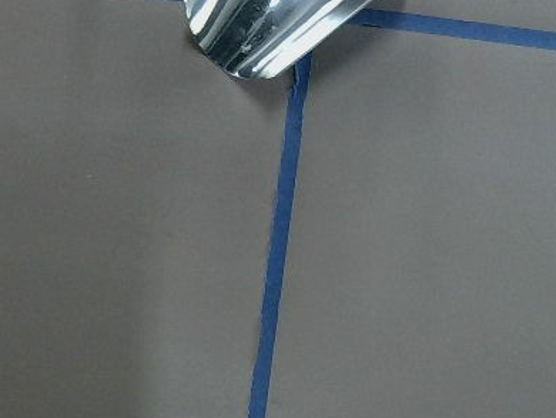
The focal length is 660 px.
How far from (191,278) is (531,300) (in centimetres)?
19.4

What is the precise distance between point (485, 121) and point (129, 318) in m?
0.23

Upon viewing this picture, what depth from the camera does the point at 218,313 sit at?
376mm

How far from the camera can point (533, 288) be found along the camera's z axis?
38.7 centimetres

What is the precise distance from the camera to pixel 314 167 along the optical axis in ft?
1.24

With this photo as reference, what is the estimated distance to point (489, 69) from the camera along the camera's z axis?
0.38 metres

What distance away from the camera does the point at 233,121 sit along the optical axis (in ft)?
1.23

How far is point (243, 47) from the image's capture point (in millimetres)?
359

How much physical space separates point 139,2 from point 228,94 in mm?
73

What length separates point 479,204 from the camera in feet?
1.26

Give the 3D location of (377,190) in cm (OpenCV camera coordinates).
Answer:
(5.6, -1.1, 38.0)

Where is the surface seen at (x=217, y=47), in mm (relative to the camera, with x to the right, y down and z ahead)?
(-34, -89, 362)

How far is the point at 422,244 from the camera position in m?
0.38

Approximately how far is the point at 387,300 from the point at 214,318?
9.9cm

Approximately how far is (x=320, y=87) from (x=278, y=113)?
28 millimetres

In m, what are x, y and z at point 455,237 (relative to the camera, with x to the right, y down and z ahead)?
(0.101, 0.016, 0.383)

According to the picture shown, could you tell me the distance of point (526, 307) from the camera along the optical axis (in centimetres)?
38.7

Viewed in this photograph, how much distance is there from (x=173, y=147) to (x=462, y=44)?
0.574 ft
